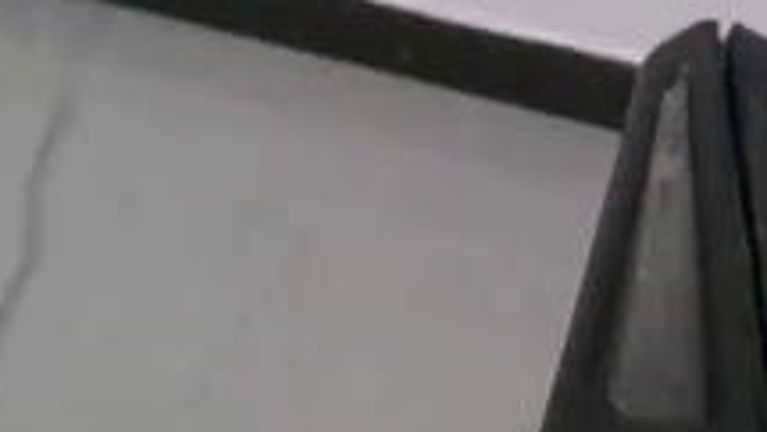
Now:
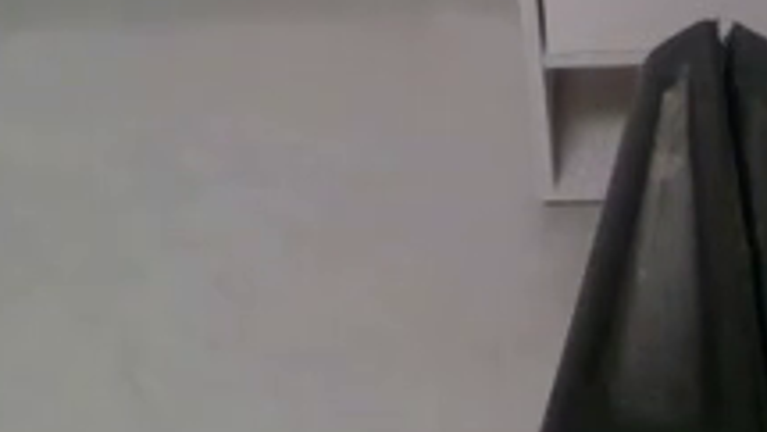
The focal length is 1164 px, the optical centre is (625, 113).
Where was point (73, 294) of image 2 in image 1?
[381, 379]
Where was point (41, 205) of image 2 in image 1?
[373, 293]
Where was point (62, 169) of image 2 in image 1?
[397, 268]
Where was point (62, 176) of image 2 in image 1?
[396, 274]
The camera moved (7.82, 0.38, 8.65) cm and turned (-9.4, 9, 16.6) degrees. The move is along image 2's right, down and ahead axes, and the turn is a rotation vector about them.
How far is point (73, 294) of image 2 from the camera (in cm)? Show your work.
Match in image 1: (381, 379)
Lens distortion: small
With the camera's turn undone = (381, 379) rotated by (9.4, -9, -16.6) degrees = (256, 278)
Shift in x = 256 - 73 = 183 px
Pixels from centre = 256 - 625 = -369 px
Depth = (focal length · move right - pixels from centre · move ahead) / shift = (1164 · 7.82 - (-369) · 8.65) / 183 = (9102.48 - (-3191.85)) / 183 = 12294.33 / 183 = 67.2 cm
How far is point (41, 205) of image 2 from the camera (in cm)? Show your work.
Match in image 1: (373, 293)
Lens distortion: small
With the camera's turn undone = (373, 293) rotated by (9.4, -9, -16.6) degrees = (219, 199)
Shift in x = 219 - 41 = 178 px
Pixels from centre = 219 - 625 = -406 px
Depth = (focal length · move right - pixels from centre · move ahead) / shift = (1164 · 7.82 - (-406) · 8.65) / 178 = (9102.48 - (-3511.9)) / 178 = 12614.38 / 178 = 70.9 cm
